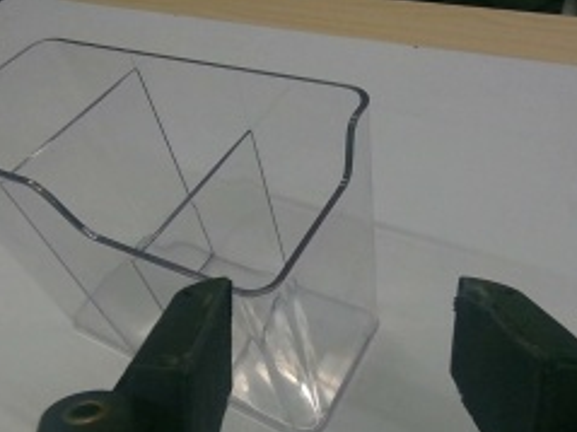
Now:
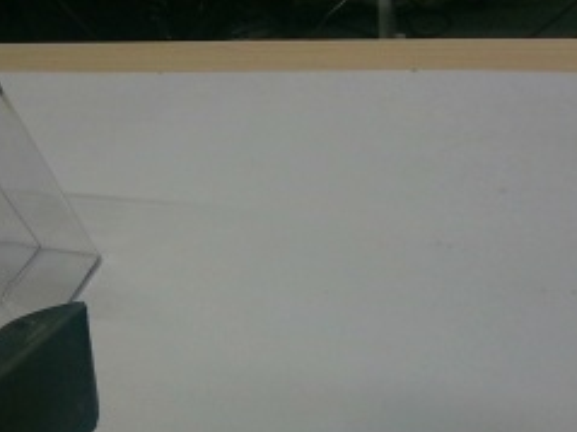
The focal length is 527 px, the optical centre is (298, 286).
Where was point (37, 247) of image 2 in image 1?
[334, 319]
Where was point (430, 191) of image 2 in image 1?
out of view
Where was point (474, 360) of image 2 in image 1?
out of view
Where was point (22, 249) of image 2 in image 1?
[323, 327]
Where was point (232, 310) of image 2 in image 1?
out of view
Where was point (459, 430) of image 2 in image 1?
out of view
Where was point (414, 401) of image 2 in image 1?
out of view
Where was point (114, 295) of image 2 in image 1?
[404, 384]
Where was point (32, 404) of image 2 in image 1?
on the gripper
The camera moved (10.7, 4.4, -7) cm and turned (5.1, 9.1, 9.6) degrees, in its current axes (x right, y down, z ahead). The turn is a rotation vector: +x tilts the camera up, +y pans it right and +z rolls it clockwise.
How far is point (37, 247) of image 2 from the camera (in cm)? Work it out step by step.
In image 1: (334, 319)
Lens distortion: small
With the camera's turn undone = (334, 319) rotated by (-5.1, -9.1, -9.6) degrees = (259, 367)
Shift in x = 259 - 37 = 222 px
Pixels from centre = 259 - 298 = -39 px
Depth = (focal length × move right - pixels from centre × move ahead) / shift = (527 × 10.7 - (-39) × (-7)) / 222 = (5638.9 - 273) / 222 = 5365.9 / 222 = 24.2 cm
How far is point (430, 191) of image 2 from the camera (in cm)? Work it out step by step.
In image 1: out of view, so can't triangulate
Depth by eye ≈ 27.7 cm
